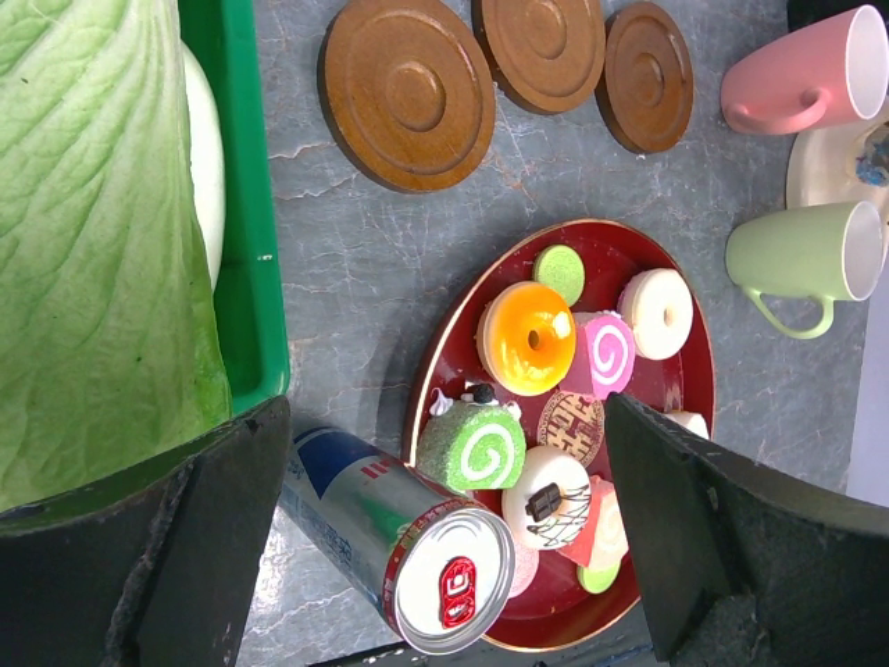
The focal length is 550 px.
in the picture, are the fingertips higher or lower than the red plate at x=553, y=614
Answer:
higher
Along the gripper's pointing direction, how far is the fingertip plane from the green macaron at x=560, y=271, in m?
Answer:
about 0.191 meters
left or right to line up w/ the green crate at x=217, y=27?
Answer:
left
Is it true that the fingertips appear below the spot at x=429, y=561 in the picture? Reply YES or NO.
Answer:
NO
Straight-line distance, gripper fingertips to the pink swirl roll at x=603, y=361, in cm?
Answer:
about 23.8 centimeters
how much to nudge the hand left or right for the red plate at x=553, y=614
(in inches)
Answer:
3.0 inches right
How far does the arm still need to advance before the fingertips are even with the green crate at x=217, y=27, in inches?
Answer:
about 5.3 inches
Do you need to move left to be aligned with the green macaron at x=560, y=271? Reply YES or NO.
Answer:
NO
